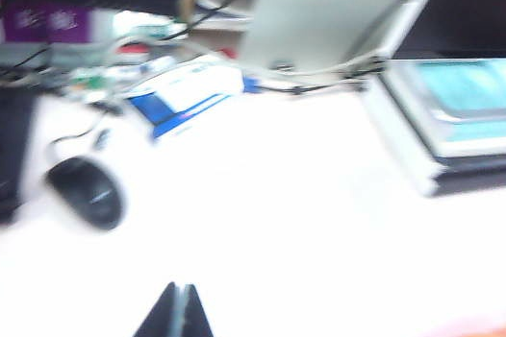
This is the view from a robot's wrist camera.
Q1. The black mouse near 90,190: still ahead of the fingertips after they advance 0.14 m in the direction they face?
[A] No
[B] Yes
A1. B

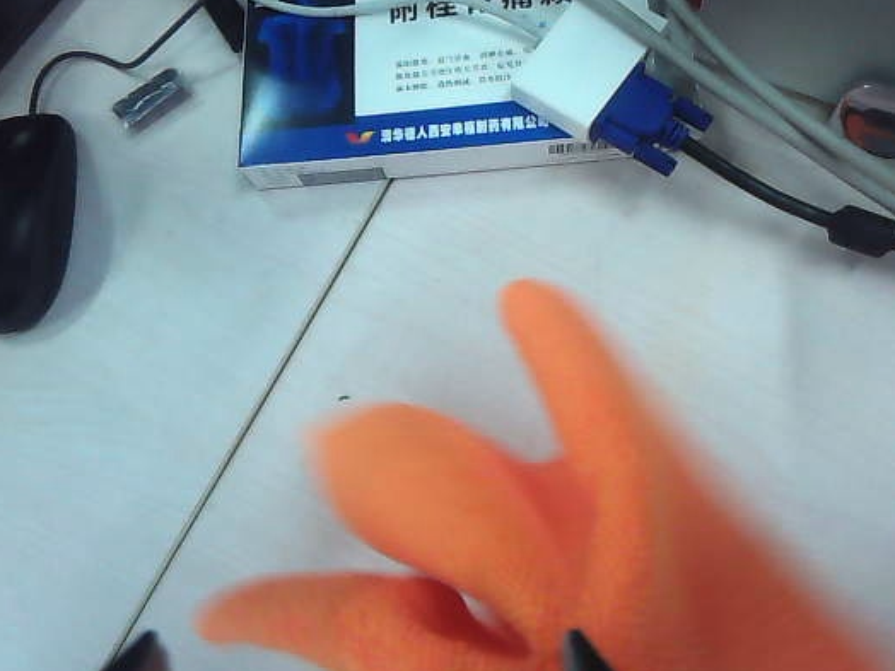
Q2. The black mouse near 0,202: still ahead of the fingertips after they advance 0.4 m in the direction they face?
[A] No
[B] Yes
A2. A

